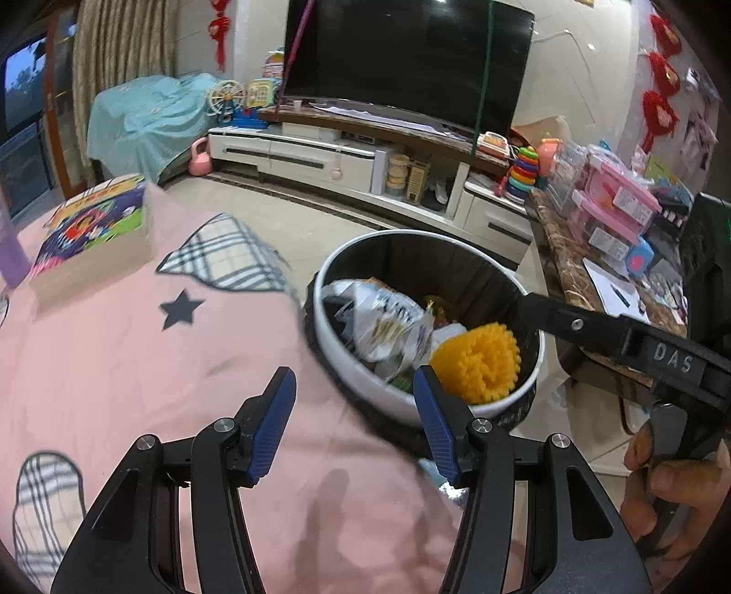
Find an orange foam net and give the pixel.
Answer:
(478, 361)

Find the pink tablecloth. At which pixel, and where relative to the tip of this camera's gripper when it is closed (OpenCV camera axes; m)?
(114, 366), offset (-0.197, 0.020, 0.038)

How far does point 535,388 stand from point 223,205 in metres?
1.504

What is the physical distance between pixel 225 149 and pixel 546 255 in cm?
173.4

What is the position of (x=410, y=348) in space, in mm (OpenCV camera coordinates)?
(34, 27, 158)

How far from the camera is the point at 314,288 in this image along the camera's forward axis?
0.697 feet

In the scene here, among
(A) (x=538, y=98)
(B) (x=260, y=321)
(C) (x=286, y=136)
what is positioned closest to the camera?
(B) (x=260, y=321)

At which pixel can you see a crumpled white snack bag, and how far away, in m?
[384, 320], 0.159 m

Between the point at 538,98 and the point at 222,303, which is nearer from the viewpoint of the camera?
the point at 222,303

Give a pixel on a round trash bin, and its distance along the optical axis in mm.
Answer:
(347, 361), 169 mm

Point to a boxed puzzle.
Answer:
(96,229)

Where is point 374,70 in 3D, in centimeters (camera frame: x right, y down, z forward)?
(10.5, -108.4, 100.0)

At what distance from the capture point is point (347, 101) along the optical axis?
116.7 centimetres

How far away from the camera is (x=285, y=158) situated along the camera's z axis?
130.8 centimetres

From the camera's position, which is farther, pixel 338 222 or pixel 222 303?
pixel 338 222

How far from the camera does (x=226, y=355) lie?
0.638 feet

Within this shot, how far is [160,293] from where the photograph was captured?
227 millimetres

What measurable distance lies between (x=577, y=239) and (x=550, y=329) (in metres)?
0.561

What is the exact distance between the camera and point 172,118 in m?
1.193

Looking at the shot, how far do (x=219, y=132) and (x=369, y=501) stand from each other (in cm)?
188.1

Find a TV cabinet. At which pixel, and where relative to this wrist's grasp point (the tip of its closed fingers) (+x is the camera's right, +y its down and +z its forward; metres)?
(347, 156), offset (-0.018, -0.690, 1.032)

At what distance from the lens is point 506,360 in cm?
16.8

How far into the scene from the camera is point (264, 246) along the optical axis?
0.316 m
